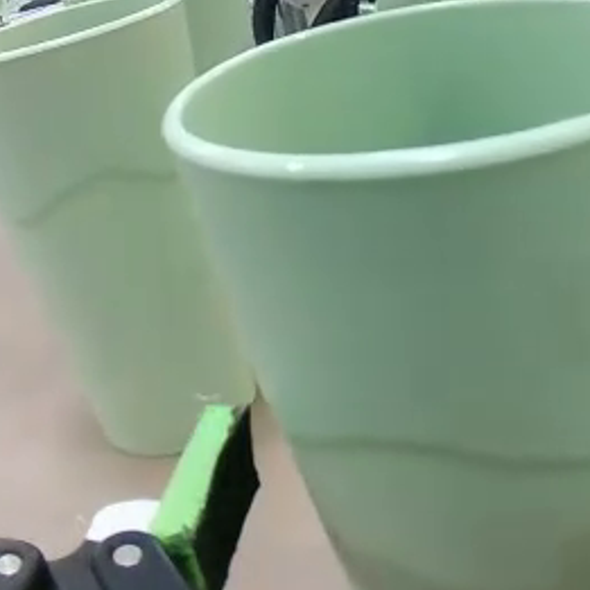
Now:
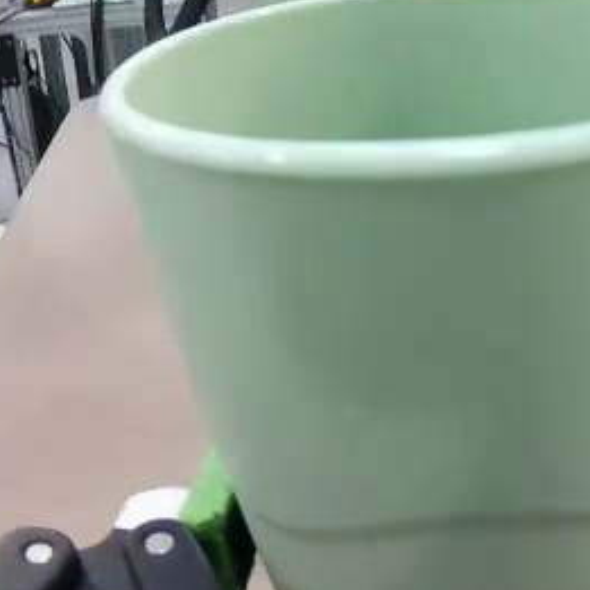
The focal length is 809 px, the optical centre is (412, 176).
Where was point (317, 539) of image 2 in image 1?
moved
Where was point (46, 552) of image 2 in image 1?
on the gripper
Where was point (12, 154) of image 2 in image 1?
hidden
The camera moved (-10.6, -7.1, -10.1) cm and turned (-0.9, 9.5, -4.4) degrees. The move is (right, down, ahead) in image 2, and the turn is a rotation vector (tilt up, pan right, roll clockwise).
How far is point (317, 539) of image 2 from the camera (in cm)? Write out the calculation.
Same point in image 1: it moved, so can't triangulate
Estimated depth ≈ 8.3 cm
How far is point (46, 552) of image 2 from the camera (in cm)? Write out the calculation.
Same point in image 1: it moves with the camera, so can't triangulate
Estimated depth ≈ 8.7 cm
